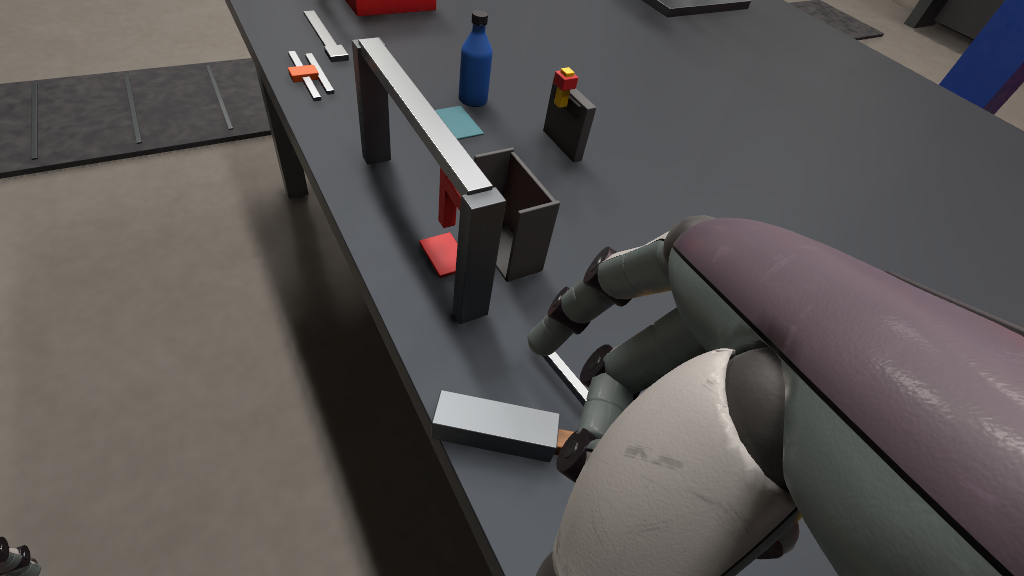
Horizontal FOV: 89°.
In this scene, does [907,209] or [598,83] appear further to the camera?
[598,83]

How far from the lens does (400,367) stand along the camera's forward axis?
781 mm

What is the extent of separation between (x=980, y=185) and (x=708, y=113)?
2.270 feet

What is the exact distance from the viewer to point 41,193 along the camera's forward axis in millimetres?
2014

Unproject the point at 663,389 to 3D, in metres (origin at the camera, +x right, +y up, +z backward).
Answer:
(0.025, -0.017, -0.086)

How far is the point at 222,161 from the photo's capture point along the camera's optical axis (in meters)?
2.275

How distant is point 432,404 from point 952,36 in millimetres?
6165

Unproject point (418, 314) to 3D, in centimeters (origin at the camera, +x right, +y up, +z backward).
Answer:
(-14.6, -4.1, -81.7)

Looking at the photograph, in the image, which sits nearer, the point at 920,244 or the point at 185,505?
the point at 920,244

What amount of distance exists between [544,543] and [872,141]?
1.381 meters

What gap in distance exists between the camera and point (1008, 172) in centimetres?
137.7

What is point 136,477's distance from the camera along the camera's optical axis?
1.398 meters

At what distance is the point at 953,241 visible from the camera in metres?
1.138

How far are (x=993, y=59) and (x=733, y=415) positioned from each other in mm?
3804

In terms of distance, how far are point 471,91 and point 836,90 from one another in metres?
1.136

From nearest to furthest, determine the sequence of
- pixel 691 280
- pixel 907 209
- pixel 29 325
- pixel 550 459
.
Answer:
1. pixel 691 280
2. pixel 550 459
3. pixel 907 209
4. pixel 29 325

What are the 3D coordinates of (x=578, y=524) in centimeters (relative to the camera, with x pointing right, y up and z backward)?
(1.2, -4.1, -9.2)

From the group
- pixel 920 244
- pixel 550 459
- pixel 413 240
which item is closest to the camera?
pixel 550 459

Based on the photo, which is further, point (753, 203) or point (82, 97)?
point (82, 97)

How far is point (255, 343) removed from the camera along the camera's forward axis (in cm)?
171.1

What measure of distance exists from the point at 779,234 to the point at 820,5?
19.292 ft

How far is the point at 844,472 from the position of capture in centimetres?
6.1

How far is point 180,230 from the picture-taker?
1985 millimetres
